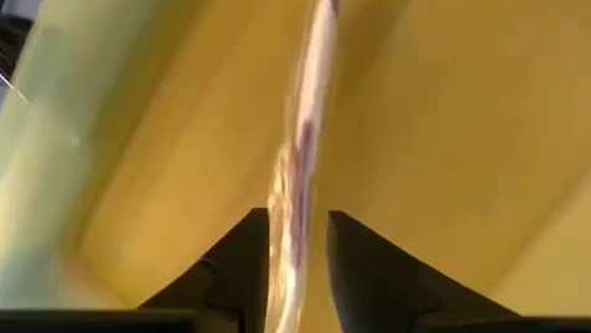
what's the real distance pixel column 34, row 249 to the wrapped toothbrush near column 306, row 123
14.5 centimetres
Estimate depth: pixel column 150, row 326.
3.4 centimetres
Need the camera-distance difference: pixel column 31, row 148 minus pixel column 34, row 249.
-2.7 centimetres
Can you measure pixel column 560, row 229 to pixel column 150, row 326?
15.1 centimetres
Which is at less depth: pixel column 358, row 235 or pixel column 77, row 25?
pixel column 358, row 235
